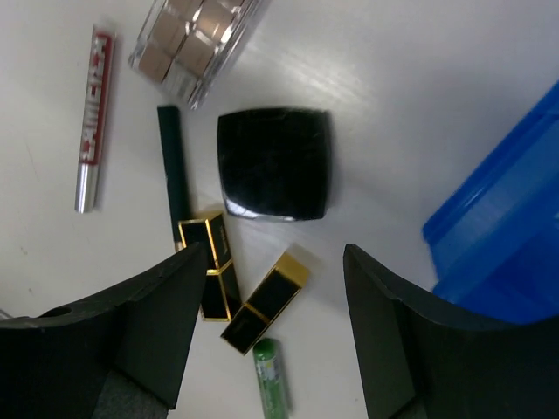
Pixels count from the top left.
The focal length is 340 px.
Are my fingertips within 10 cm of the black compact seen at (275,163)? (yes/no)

Yes.

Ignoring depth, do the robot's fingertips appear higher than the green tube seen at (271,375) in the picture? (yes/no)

Yes.

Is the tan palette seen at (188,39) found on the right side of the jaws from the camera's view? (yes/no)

No.

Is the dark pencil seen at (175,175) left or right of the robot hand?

Left, judging by the image.

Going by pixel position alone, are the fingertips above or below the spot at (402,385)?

In the picture, the fingertips are above the spot at (402,385).

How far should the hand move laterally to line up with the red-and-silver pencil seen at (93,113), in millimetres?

From here, 127 mm to the left.

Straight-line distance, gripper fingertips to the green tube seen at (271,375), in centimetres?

Around 14.3 cm to the green tube seen at (271,375).

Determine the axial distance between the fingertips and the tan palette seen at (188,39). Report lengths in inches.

4.8 in forward.

